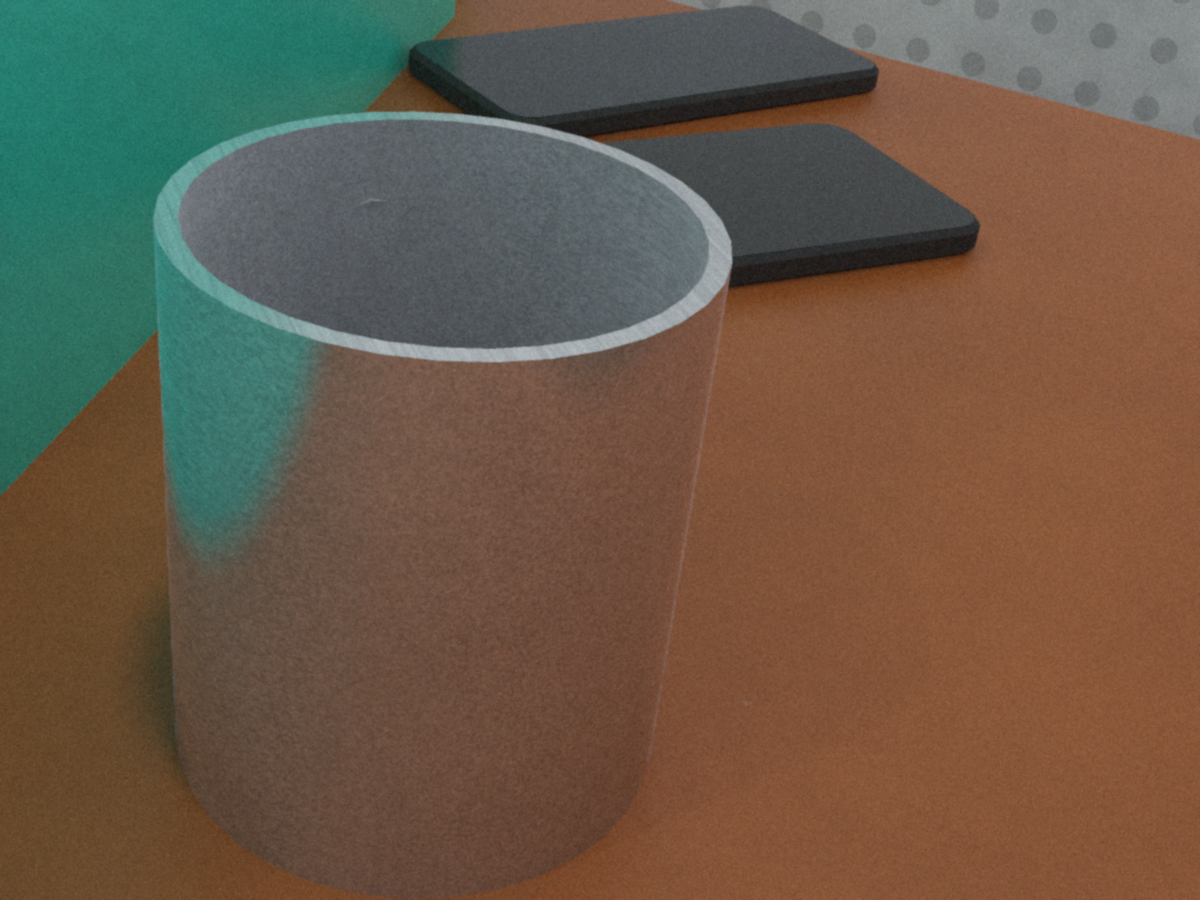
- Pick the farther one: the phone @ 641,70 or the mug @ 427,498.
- The phone.
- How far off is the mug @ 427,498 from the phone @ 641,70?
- Around 13.3in.
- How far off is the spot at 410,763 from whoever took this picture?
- Around 8.5in.
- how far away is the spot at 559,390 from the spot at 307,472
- Around 1.3in.
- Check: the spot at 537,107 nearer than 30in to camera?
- Yes.
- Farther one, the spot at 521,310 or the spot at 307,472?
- The spot at 521,310.
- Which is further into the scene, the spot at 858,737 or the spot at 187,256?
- The spot at 858,737.
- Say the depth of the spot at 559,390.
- Around 7.5in.
